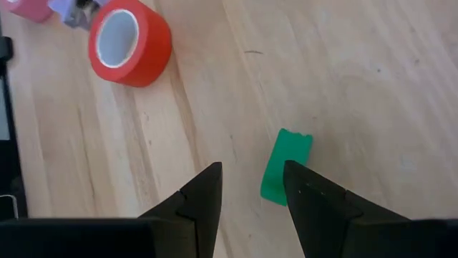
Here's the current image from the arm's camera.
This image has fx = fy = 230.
### If the red tape roll at 129,36 got shoved toward the pink roll at 32,11, would it move to the right from the camera's view?
no

### Does `assert z(the green block at 293,143) >= z(the pink roll at 32,11)` pass, with z the distance along the camera's optical axis?
no

### If the box drawn around the pink roll at 32,11 is expanded until it covers the red tape roll at 129,36 too, which vertical edge of the box stays where it was, the left or right one?
left

